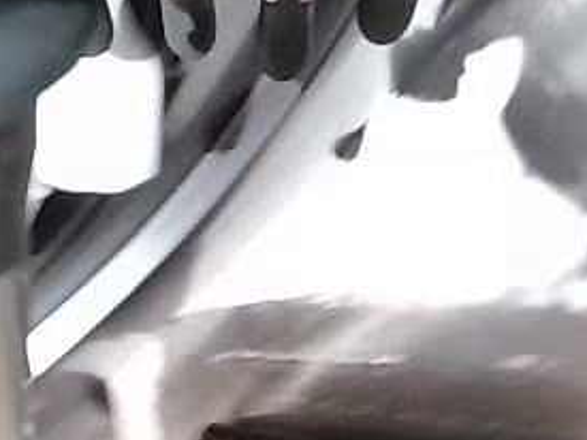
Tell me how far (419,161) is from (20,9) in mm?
491

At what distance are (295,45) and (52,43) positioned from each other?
12.3 cm

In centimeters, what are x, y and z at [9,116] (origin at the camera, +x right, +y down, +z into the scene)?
(-2.6, -0.9, 5.8)

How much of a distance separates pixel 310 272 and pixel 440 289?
10.1 cm

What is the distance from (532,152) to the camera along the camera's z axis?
516 mm

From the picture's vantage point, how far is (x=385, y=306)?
55.2 centimetres

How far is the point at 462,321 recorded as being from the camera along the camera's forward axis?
0.540 metres

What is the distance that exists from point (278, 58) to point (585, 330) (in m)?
0.415

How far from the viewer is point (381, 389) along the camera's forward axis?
1.821 feet

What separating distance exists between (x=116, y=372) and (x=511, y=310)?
13.49 inches

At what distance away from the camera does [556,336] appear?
523 millimetres

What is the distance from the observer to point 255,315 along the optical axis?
0.577 m

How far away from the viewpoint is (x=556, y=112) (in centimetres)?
50.8

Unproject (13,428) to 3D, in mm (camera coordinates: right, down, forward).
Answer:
(-33, 25, 77)

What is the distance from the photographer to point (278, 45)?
0.570 feet

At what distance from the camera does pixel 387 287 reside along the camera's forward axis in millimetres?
549

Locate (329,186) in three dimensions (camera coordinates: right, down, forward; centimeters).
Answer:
(2.8, -2.6, 54.5)

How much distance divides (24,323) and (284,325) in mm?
505
